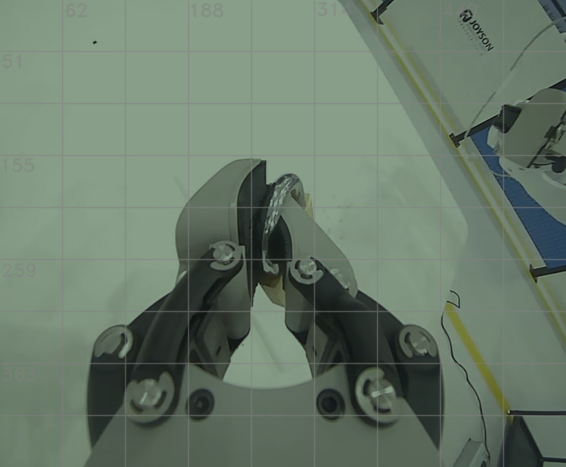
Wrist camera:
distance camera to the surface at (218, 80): 32.7 cm
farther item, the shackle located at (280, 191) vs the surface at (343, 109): The surface at (343, 109)
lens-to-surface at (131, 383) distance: 6.4 cm
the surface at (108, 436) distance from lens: 5.8 cm
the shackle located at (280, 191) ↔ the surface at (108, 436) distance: 8.9 cm
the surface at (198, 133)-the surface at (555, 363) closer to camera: The surface at (198, 133)
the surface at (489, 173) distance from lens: 287.9 cm
